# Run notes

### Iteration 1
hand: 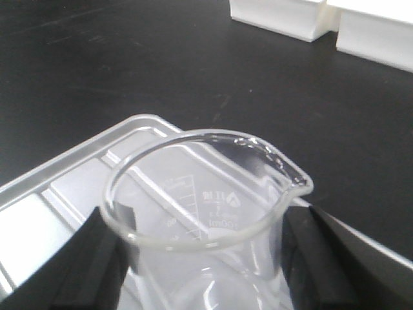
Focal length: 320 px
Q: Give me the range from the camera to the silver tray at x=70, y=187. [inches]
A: Approx. 8.3 inches.
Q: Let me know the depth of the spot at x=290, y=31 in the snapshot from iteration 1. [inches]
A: Approx. 15.0 inches.

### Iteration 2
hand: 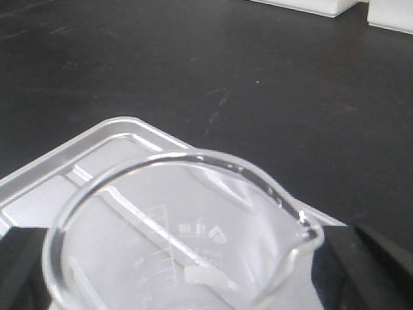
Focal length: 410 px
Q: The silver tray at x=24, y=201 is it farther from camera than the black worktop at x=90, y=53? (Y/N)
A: N.
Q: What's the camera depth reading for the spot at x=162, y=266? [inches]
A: Approx. 6.6 inches.
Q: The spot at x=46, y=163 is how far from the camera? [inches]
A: Approx. 9.0 inches.
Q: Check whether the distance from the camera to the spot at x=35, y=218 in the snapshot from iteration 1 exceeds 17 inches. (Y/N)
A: N.
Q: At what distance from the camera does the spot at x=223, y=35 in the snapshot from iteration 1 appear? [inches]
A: Approx. 17.2 inches.
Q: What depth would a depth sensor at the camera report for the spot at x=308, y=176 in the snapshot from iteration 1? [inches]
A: Approx. 8.8 inches.
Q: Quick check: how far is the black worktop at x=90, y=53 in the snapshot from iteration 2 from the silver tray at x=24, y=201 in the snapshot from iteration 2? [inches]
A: Approx. 7.9 inches.
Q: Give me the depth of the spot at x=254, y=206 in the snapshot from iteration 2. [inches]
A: Approx. 5.2 inches.
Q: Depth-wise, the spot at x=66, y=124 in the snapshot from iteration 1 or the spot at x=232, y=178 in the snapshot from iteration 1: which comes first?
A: The spot at x=232, y=178 in the snapshot from iteration 1.
